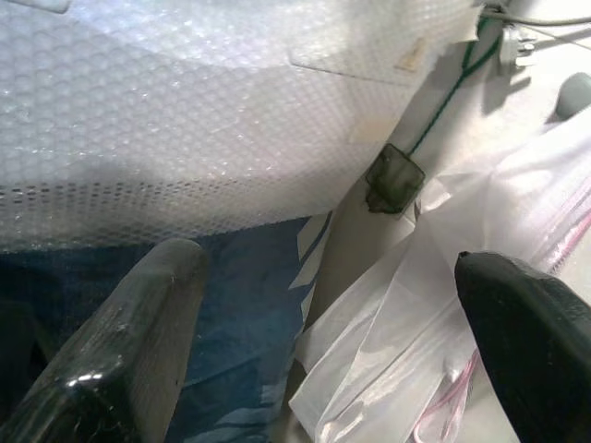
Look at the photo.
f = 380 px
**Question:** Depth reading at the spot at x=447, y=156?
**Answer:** roughly 50.6cm

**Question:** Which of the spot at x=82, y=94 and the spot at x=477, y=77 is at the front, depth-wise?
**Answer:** the spot at x=82, y=94

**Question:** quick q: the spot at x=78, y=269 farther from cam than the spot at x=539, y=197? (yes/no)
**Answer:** no

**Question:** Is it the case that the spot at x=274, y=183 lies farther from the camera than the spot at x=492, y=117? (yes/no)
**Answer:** no

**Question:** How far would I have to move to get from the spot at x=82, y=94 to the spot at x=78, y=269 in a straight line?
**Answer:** roughly 15.2cm

